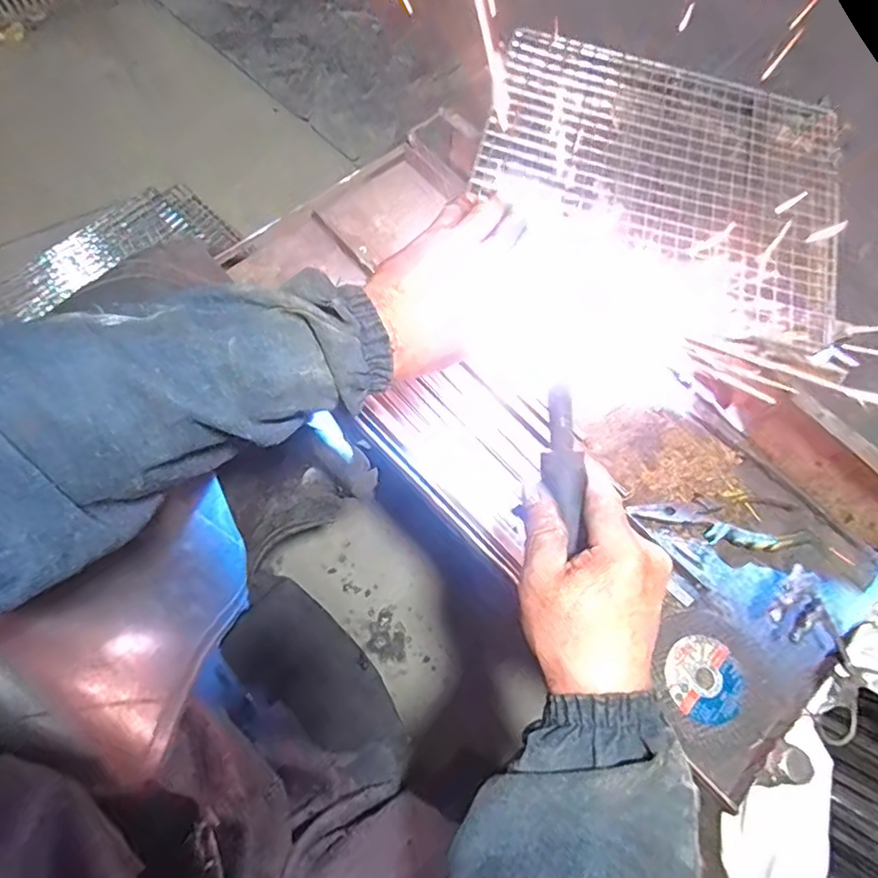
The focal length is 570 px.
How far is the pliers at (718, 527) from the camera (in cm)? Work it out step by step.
Opposite edges: (630, 505), (784, 548)
Actual size across the view ≈ 13.8 cm
Size in pixels = √((784 - 630)² + (548 - 505)²) = 160 px
Distance = focal length × actual size / size in pixels = 570 × 13.8 / 160 = 49.2 cm
